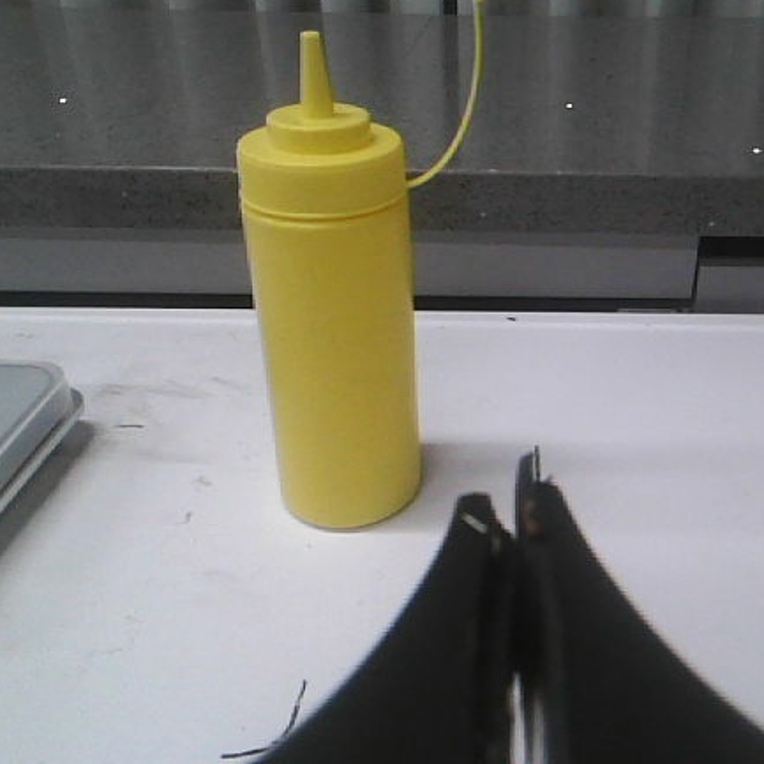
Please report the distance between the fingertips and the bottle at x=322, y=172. 21 cm.
